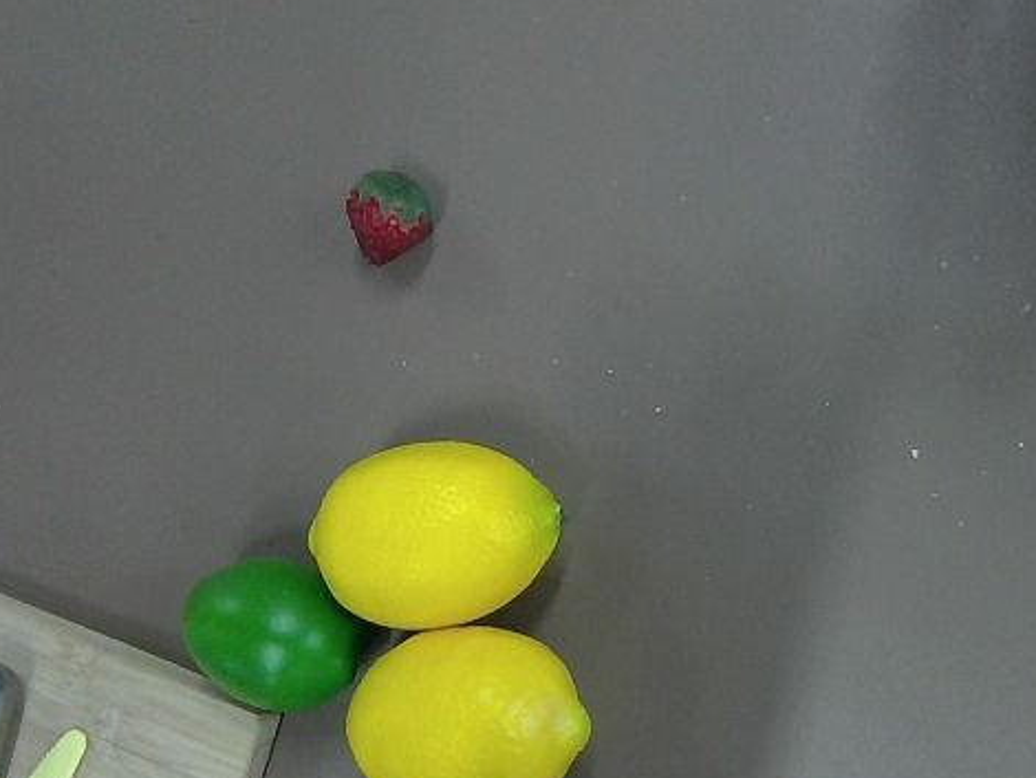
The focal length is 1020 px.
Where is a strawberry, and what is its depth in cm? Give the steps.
Pixel: (389, 206)
Edges: (368, 172), (408, 250)
Apparent size = √((408 - 368)² + (250 - 172)²) = 88 px
Real size ≈ 3.2 cm
Distance from the camera = focal length × real size / apparent size = 1020 × 3.2 / 88 = 37.1 cm
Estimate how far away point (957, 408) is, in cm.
37.1
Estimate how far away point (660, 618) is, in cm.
38.6
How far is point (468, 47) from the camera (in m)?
0.416
